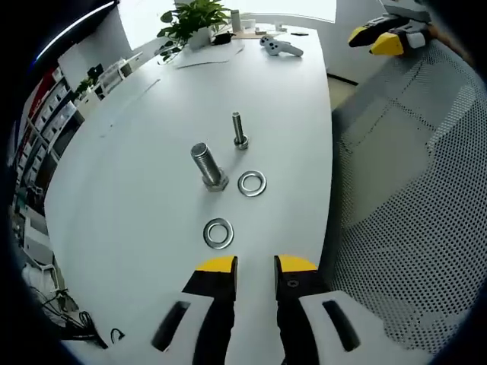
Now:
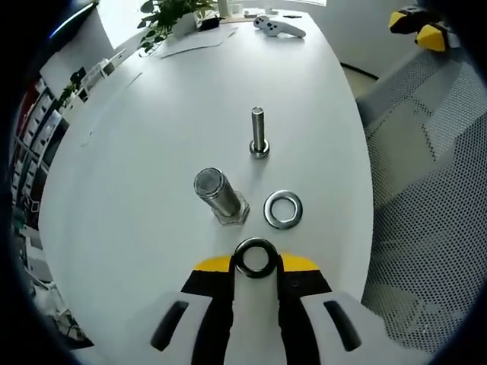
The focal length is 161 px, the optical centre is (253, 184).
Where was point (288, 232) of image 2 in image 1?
[254, 199]
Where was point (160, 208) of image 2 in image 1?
[165, 180]
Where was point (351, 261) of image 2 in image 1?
[306, 230]
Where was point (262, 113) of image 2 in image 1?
[238, 116]
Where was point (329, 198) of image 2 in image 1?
[290, 179]
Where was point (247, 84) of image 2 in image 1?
[242, 97]
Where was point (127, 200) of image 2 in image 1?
[140, 175]
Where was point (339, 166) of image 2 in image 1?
[303, 157]
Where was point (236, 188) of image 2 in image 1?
[221, 168]
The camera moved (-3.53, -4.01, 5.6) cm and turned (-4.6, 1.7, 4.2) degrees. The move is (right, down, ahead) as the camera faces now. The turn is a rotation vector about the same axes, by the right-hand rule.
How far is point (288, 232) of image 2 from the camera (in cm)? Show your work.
Same point in image 1: (254, 199)
Lens distortion: small
Corrected for the turn = (254, 199) rotated by (4.6, -1.7, -4.2) degrees = (250, 186)
Disparity in y = 186 - 232 = -46 px
Pixels from centre = 186 - 184 = 2 px
Depth = (focal length × move down - pixels from centre × move ahead) / disparity = (161 × (-4.01) - 2 × 5.6) / (-46) = (-645.61 - 11.2) / (-46) = -656.81 / (-46) = 14.3 cm
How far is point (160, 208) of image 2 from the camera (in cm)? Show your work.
Same point in image 1: (165, 180)
Lens distortion: too large to triangulate
Estimated depth ≈ 15.5 cm
